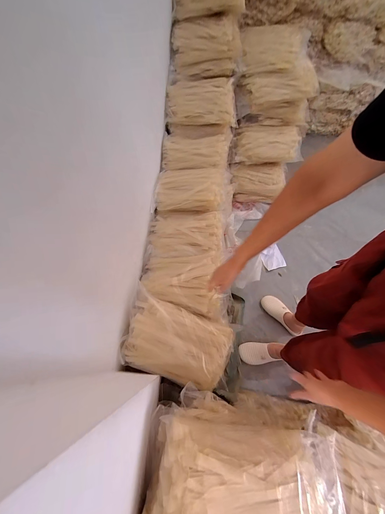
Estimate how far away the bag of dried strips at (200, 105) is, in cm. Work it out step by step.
Edge pixels: (166, 102), (234, 102)
Physical size ≈ 36.9 cm
Apparent size = 234 - 166 = 68 px
Focal length ≈ 220 px
Distance = focal length × physical size / apparent size = 220 × 36.9 / 68 = 119.4 cm
